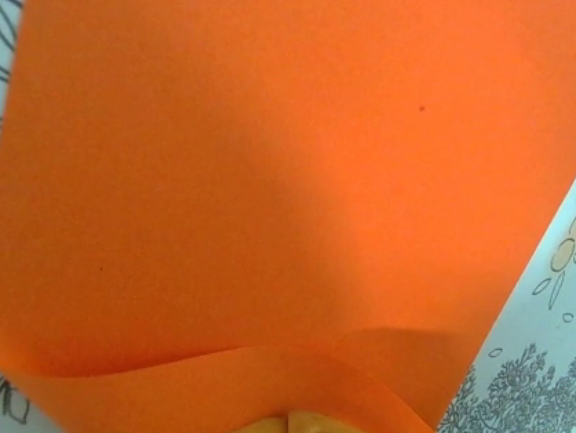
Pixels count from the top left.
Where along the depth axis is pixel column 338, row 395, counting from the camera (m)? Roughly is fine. 0.09
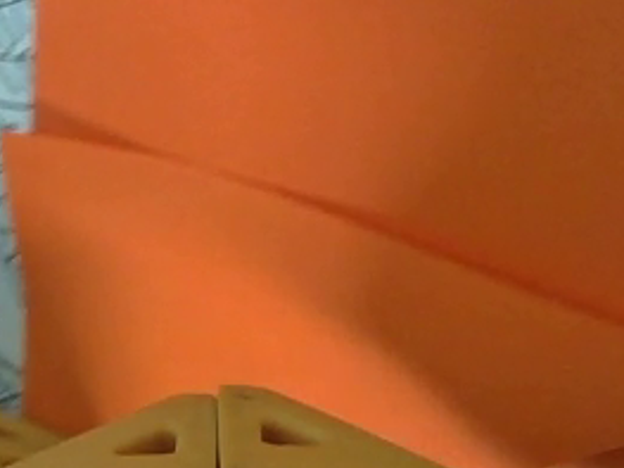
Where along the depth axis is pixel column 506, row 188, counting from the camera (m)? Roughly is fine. 0.09
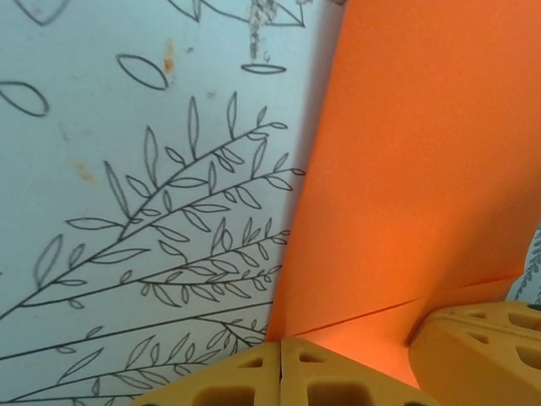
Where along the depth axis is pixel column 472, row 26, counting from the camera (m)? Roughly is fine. 0.08
